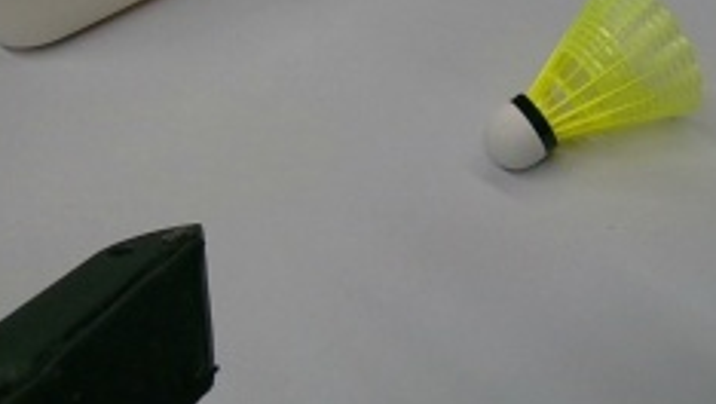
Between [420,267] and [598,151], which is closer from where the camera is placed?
[420,267]

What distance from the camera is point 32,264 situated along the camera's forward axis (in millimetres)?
285

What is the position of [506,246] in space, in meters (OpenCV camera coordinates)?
(0.054, 0.016, 0.235)

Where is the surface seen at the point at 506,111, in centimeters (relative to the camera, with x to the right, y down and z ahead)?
(5.7, -3.5, 25.0)

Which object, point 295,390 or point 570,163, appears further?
point 570,163

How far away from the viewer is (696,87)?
0.232 m

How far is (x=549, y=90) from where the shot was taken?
24.7 centimetres

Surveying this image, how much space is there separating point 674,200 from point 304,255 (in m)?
0.138

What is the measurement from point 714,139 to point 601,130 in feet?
0.155

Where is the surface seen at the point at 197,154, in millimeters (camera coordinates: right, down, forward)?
(-70, -21, 311)

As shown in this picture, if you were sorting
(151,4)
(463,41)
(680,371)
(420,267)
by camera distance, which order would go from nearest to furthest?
(680,371) → (420,267) → (463,41) → (151,4)

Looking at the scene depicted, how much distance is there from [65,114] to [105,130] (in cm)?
3.0

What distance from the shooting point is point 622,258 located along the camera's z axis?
218mm

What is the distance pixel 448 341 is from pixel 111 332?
6.24 inches

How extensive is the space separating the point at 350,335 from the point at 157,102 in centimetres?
18.1

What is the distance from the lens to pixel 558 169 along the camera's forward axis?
256mm

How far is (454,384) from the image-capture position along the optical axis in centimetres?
20.3

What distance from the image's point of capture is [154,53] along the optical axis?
1.249 feet

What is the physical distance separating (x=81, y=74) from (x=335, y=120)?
0.512ft

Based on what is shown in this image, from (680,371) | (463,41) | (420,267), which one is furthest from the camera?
(463,41)

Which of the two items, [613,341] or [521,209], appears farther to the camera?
[521,209]

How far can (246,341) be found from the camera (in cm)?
23.3

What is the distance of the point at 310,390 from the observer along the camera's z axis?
0.702ft
